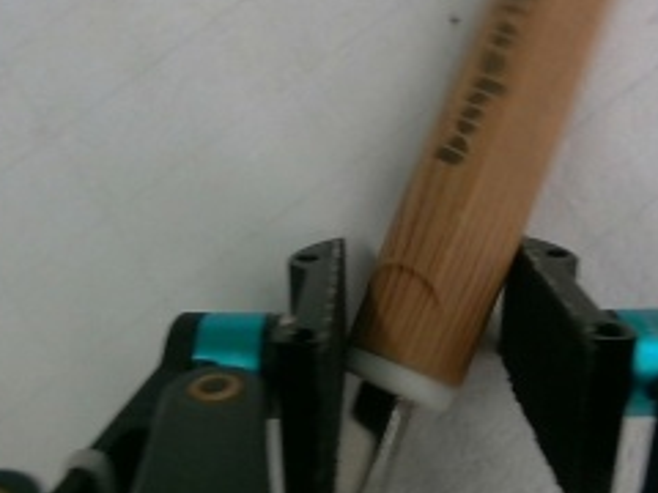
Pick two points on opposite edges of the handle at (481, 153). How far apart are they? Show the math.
Physical size ≈ 1.7 cm
Edges: (430, 133), (542, 178)
Size in the image = sqrt((542 - 430)^2 + (178 - 133)^2) = 121 px
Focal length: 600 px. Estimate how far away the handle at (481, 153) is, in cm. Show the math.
Distance from the camera = focal length * physical size / size in the image = 600 * 1.7 / 121 = 8.4 cm
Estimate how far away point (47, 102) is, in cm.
11.4
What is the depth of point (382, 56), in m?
0.11
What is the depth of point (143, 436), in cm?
6.5
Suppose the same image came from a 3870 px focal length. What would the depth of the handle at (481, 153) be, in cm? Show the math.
Distance from the camera = focal length * physical size / size in the image = 3870 * 1.7 / 121 = 54.4 cm
